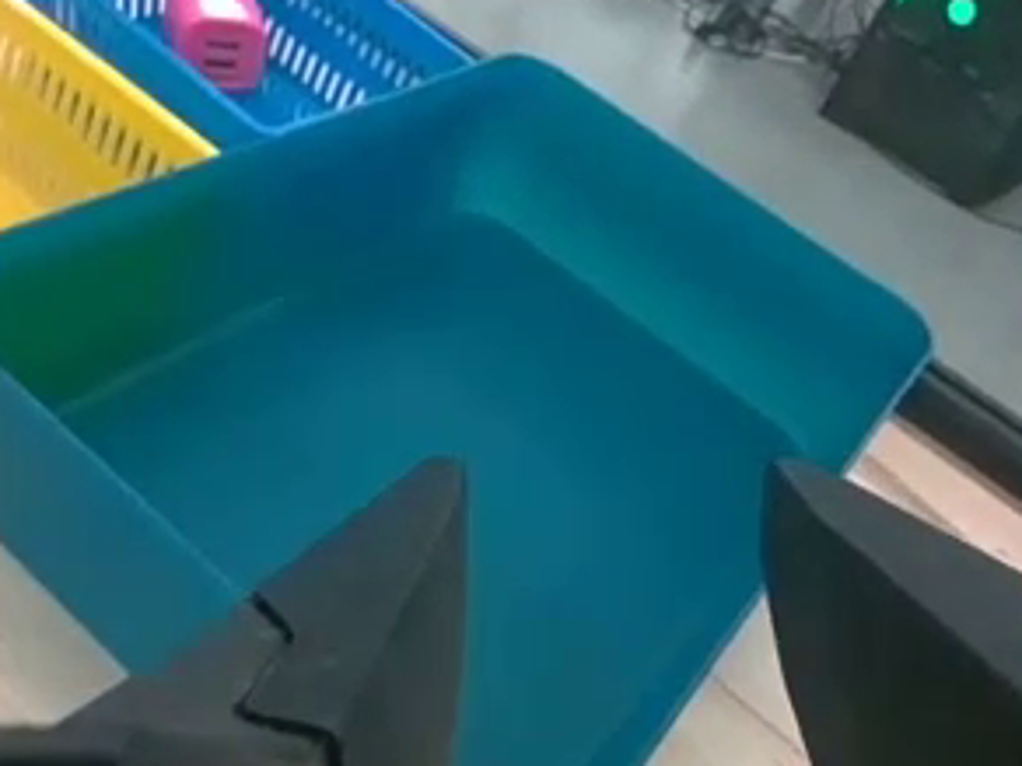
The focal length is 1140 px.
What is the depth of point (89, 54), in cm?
34.9
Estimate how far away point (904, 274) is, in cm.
240.2
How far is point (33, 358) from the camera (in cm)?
29.7
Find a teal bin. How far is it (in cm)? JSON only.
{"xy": [442, 372], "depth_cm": 38.4}
